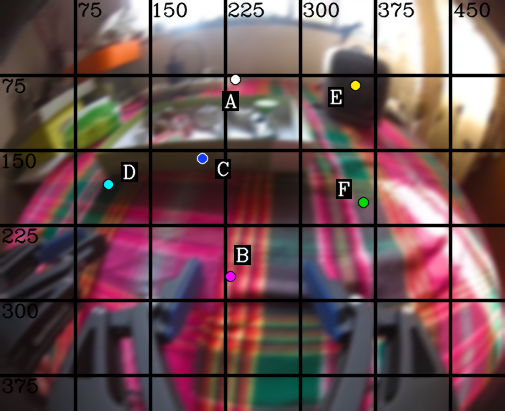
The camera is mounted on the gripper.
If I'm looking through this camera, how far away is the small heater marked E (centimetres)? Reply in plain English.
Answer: 23 cm.
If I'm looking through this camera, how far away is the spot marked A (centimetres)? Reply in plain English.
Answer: Roughly 49 cm from the viewpoint.
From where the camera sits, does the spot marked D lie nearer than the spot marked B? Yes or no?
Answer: no
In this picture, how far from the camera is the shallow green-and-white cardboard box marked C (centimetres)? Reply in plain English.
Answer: Around 17 cm.
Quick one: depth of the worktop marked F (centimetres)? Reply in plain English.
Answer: Somewhere near 16 cm.
